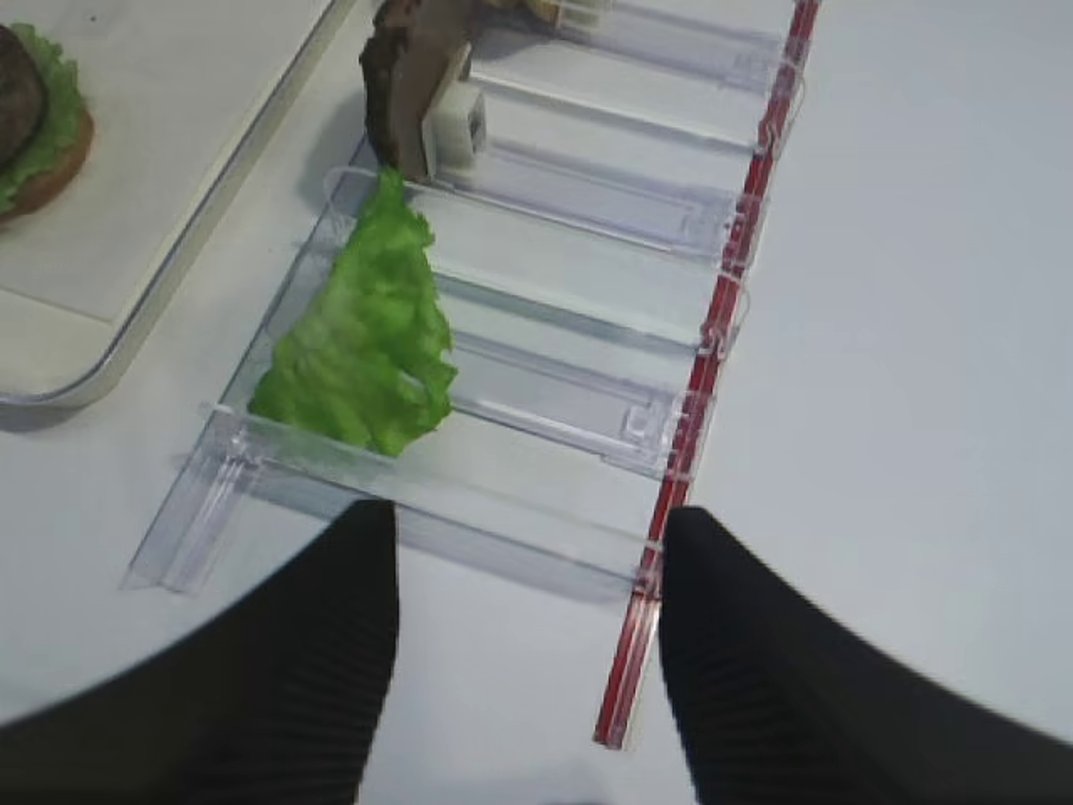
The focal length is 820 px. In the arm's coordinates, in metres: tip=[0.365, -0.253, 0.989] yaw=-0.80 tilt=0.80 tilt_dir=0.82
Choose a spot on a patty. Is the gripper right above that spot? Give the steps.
Patty: at (24, 99)
Spot straight below the gripper: (562, 662)
Gap right in the picture ≈ -0.229 m
Gap up in the picture ≈ 0.228 m
Picture right, in the arm's axes = (cos(yaw), sin(yaw)) = (cos(-0.80), sin(-0.80)) = (0.697, -0.717)
Picture up, in the arm's axes = (-sin(yaw), cos(yaw)) = (0.717, 0.697)
Move = gap right × picture right + gap up × picture up = -0.229 × (0.697, -0.717) + 0.228 × (0.717, 0.697) = (0.004, 0.323) m
Target = tip + move = (0.365, -0.253) + (0.004, 0.323) = (0.369, 0.070) m
Distance to move = √(0.004² + 0.323²) = 0.323 m
Lined up (within 0.02 m)? 0.323 ≥ 0.02, so no
